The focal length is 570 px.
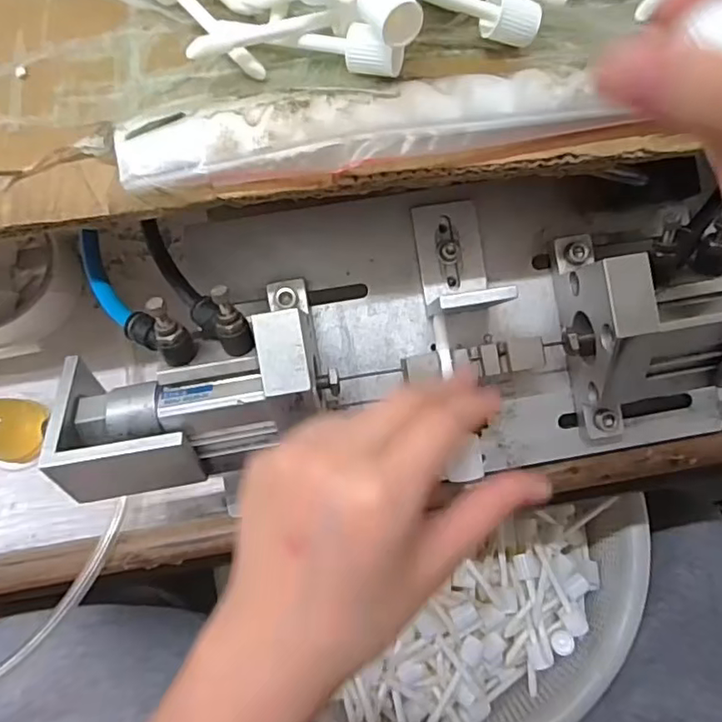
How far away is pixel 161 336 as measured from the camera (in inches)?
9.69

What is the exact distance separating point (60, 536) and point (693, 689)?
0.44 meters

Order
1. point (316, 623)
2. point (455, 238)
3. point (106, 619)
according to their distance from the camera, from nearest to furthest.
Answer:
point (316, 623) < point (455, 238) < point (106, 619)

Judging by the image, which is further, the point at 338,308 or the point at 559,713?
the point at 559,713

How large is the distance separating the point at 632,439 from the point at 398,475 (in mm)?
188

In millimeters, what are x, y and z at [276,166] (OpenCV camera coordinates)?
(-32, -77, 223)

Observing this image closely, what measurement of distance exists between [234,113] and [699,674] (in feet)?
1.60

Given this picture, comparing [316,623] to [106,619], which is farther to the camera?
[106,619]

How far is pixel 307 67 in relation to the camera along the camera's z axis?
24.4cm

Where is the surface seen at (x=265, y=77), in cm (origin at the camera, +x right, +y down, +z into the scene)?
(-4.0, -12.3, 24.3)

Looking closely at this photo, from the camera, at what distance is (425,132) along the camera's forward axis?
8.43 inches

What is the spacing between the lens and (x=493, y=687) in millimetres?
493

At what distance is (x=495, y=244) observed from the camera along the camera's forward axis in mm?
309

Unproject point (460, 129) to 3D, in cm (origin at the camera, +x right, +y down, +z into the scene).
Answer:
(4.0, -9.1, 21.7)

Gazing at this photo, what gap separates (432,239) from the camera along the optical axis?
0.30 metres

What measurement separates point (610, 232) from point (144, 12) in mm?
262

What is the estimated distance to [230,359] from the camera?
258 mm

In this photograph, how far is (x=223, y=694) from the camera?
20.4cm

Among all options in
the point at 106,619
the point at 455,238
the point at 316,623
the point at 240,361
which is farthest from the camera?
the point at 106,619

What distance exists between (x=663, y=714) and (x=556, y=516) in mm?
165

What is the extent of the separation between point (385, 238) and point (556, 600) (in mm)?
354

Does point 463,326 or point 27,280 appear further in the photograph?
point 27,280

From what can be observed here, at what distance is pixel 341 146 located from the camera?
218 mm
